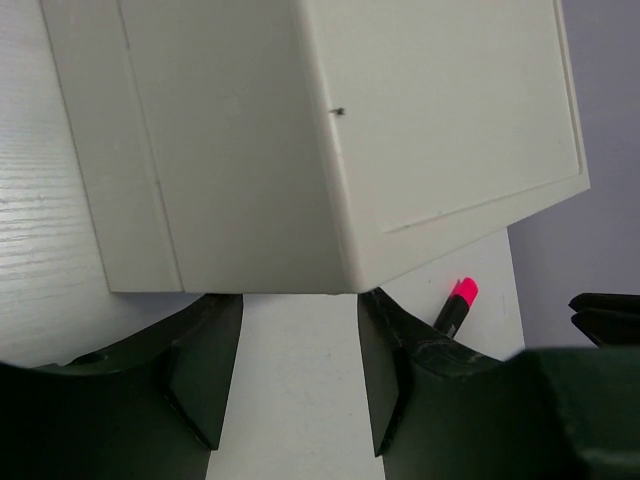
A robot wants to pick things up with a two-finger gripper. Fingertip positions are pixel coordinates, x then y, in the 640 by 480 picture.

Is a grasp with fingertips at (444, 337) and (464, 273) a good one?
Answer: Yes

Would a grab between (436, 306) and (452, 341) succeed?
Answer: Yes

